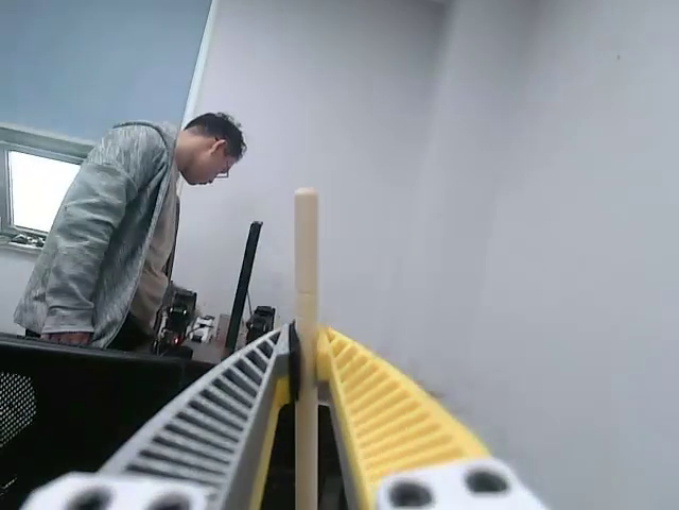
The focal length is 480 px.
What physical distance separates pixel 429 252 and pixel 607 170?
2.419ft

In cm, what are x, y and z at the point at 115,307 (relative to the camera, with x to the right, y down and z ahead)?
(-47.0, 13.0, 107.0)

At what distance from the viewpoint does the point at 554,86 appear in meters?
1.236

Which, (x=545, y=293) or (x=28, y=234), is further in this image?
(x=28, y=234)

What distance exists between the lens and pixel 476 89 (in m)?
1.608

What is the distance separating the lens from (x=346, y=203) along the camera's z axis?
1789 millimetres

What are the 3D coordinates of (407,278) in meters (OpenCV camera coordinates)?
(0.297, 0.112, 1.792)

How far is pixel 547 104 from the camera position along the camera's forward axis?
124.6 cm

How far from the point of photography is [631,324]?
34.73 inches

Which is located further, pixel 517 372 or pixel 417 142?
pixel 417 142

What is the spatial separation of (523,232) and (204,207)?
108.1 centimetres

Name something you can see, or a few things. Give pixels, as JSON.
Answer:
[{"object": "chopstick", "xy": [306, 277]}]

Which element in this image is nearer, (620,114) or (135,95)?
(620,114)

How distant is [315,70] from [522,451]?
1414mm

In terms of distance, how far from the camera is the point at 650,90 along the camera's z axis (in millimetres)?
946

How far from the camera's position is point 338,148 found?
179.7 cm

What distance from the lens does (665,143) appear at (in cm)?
88.8

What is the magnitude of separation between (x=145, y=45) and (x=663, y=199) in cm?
169.2
